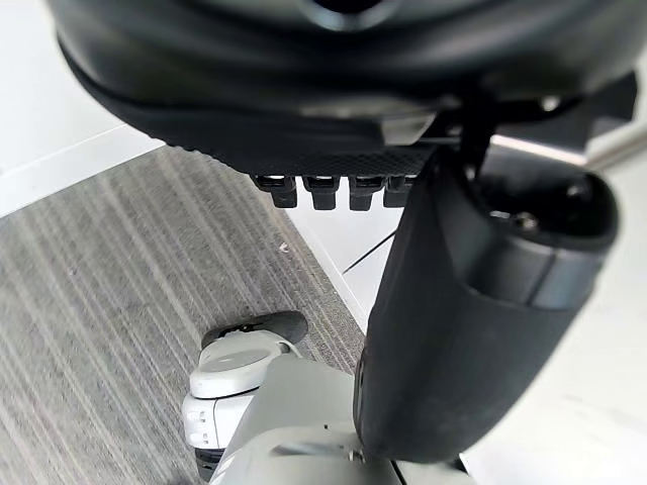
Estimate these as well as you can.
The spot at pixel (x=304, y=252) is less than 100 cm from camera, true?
yes
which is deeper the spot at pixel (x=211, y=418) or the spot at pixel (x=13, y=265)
spot at pixel (x=13, y=265)
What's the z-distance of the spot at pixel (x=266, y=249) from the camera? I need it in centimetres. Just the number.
61.3
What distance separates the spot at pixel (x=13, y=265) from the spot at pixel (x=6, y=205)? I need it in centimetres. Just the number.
10.5
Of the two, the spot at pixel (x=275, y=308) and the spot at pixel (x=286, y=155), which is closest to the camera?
spot at pixel (x=286, y=155)
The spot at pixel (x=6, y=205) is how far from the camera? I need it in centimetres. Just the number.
51.4
